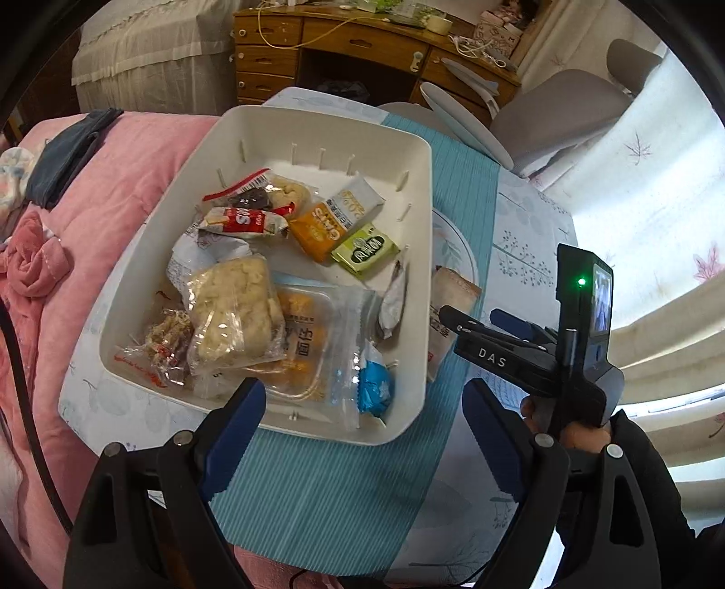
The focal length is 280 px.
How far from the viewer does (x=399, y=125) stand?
42.0cm

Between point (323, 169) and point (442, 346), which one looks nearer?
point (442, 346)

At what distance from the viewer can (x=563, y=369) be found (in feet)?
0.469

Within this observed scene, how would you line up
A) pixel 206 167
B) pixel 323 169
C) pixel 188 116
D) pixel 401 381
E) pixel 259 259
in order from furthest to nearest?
pixel 188 116 → pixel 323 169 → pixel 206 167 → pixel 401 381 → pixel 259 259

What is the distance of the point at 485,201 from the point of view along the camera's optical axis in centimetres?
39.2

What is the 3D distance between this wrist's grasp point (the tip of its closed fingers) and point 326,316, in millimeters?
78

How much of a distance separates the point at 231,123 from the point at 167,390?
298 millimetres

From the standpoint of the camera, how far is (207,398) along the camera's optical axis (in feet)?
0.569

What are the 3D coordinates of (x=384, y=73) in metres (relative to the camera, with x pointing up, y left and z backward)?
(1.242, -0.125, -1.085)

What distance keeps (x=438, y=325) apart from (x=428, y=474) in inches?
6.23

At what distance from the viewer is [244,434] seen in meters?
0.093

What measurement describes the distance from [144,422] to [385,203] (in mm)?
380

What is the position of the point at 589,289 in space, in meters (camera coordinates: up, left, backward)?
(0.012, -0.144, -0.132)

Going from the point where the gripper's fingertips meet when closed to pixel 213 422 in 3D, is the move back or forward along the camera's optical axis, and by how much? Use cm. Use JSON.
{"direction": "back", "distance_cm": 4.9}

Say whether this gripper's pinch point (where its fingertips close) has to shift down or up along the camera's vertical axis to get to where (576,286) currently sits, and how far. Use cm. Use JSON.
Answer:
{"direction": "up", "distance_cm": 4.8}

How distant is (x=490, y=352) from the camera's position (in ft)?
0.582

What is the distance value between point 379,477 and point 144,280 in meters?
0.284

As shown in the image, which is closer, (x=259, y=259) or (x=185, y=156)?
(x=259, y=259)

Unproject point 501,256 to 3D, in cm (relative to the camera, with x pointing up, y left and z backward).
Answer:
(7.3, -20.1, -35.8)

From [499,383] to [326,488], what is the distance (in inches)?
8.78

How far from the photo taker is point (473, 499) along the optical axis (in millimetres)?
240

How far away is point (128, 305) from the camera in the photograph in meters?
0.170

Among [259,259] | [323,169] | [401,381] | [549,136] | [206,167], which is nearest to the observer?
[259,259]

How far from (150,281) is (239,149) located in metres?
0.212

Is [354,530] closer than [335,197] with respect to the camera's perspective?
Yes

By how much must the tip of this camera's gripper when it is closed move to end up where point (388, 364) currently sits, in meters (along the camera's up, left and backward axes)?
(-0.018, -0.025, -0.124)

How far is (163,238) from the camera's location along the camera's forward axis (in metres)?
0.206
